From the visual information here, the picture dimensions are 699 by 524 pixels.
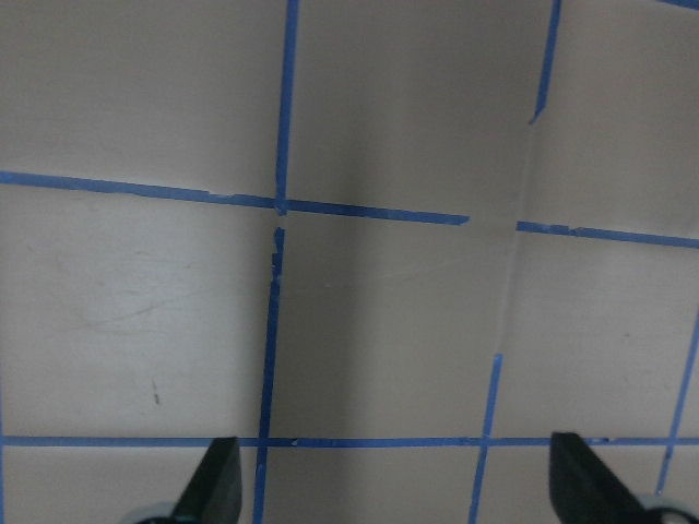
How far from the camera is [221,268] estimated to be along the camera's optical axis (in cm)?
46.6

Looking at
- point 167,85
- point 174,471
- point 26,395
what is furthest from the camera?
point 174,471

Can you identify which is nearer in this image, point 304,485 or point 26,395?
point 26,395

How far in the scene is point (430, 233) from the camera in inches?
19.62

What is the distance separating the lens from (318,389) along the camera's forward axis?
51.0 centimetres

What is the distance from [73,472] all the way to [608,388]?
569 mm

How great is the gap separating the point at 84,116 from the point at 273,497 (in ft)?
1.328

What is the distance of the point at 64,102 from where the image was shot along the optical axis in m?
0.414

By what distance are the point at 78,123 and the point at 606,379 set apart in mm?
593

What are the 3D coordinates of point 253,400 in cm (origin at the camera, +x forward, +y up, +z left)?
(49.9, -13.4, 9.7)

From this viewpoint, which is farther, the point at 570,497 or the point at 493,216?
the point at 493,216

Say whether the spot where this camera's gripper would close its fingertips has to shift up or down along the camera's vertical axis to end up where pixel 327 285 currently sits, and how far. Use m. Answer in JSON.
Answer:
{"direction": "up", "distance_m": 0.037}

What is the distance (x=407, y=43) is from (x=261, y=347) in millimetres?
314

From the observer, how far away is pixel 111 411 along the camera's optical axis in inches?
18.69

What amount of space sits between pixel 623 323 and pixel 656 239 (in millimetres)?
99

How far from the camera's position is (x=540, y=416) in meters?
0.568

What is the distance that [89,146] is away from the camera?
0.424 meters

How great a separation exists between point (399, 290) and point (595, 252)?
8.60 inches

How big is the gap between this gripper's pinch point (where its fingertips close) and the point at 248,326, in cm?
34.1

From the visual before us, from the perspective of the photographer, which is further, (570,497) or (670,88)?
(670,88)

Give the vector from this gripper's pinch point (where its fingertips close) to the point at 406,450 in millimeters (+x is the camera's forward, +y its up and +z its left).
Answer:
(384, -143, -46)

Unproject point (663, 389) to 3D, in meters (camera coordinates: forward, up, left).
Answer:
(0.594, -0.147, -0.366)

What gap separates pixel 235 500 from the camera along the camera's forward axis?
141 mm

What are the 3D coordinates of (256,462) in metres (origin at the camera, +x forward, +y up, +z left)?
(0.513, -0.201, 0.098)

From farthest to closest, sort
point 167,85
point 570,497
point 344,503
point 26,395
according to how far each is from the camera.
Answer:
point 344,503, point 26,395, point 167,85, point 570,497

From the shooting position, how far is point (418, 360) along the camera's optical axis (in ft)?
1.721

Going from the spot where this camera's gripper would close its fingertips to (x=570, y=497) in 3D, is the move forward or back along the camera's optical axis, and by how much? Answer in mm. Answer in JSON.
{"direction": "back", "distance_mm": 30}
